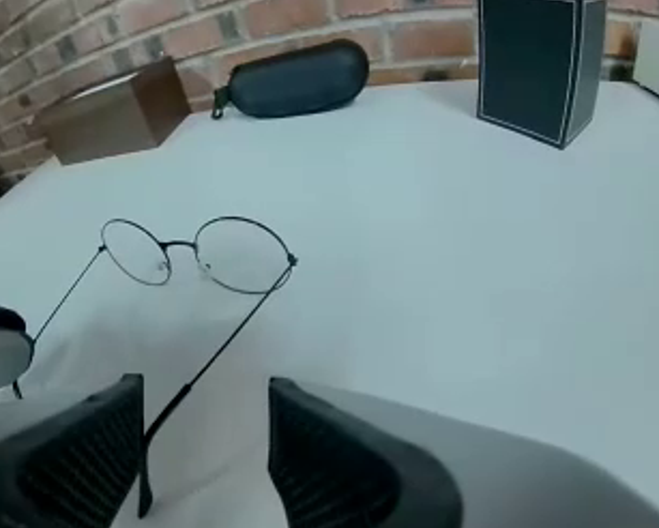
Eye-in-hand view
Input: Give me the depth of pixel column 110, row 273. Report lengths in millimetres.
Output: 207 millimetres
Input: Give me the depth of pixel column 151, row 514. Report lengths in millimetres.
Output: 109 millimetres
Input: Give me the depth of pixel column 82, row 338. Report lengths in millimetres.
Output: 168 millimetres
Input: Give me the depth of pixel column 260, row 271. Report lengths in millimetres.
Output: 201 millimetres
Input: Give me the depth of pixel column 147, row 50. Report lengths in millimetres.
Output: 363 millimetres
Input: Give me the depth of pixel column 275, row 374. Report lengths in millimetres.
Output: 156 millimetres
